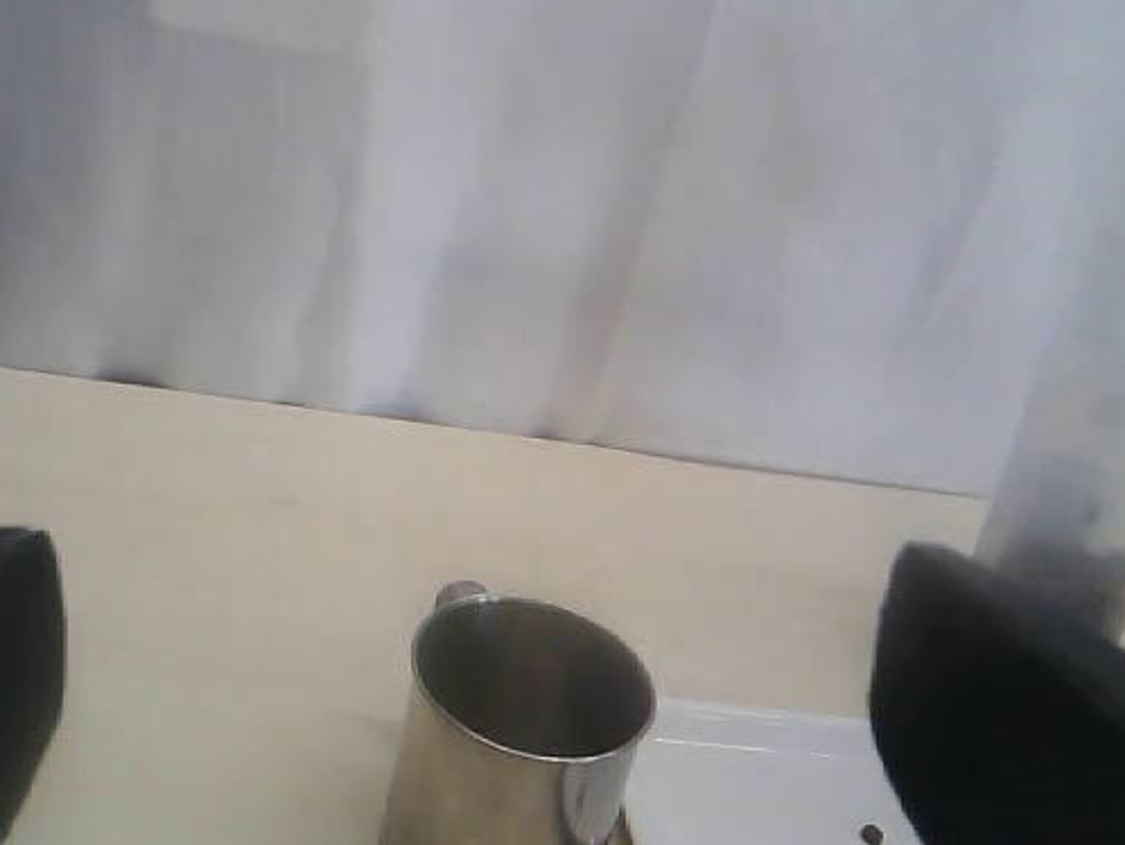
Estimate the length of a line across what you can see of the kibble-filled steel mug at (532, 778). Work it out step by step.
Actual size: about 7.3 cm
Edge pixels: (405, 736), (620, 807)
Size in pixels = sqrt((620 - 405)^2 + (807 - 736)^2) = 226 px
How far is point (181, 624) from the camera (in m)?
0.485
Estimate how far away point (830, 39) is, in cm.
64.9
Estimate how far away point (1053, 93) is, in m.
0.674
